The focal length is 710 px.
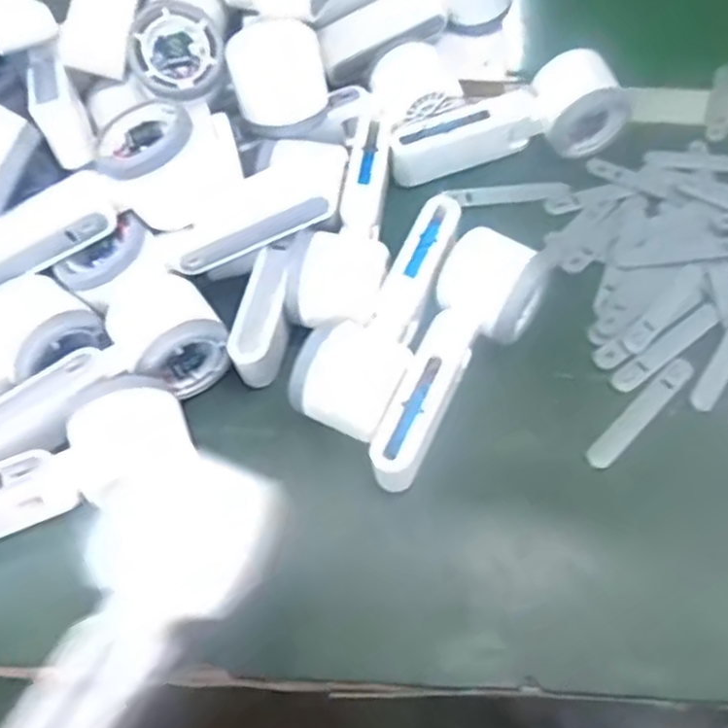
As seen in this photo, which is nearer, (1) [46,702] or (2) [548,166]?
(1) [46,702]

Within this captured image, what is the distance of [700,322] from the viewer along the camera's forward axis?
1.451 feet

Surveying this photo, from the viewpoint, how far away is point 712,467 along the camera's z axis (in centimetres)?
40.0

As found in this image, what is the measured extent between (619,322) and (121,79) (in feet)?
1.19

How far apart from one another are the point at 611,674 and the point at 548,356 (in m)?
0.18

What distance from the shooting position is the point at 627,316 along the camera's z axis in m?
0.44

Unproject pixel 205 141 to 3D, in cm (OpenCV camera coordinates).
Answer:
(-10.2, -14.4, 46.7)

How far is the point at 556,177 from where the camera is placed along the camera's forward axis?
51.1 cm

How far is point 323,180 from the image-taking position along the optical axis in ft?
1.51

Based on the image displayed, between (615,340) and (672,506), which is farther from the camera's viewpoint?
(615,340)

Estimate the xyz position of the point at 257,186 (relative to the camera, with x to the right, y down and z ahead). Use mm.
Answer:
(-68, -113, 457)

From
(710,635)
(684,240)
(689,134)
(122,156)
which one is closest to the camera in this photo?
(710,635)

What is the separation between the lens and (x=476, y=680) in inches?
14.02

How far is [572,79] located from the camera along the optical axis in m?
0.49

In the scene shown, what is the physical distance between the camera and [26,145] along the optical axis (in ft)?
1.38

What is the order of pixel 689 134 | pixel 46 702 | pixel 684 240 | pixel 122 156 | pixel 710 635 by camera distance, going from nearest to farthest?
pixel 46 702, pixel 710 635, pixel 122 156, pixel 684 240, pixel 689 134

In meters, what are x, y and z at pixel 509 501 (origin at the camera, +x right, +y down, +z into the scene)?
(0.081, 0.076, 0.390)

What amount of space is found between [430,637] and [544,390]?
0.16 metres

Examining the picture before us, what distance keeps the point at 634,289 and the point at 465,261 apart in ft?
0.38

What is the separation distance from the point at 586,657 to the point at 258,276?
0.28m

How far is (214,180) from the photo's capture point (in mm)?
463

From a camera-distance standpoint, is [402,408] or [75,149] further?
[75,149]

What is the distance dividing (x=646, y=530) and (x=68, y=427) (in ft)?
1.04
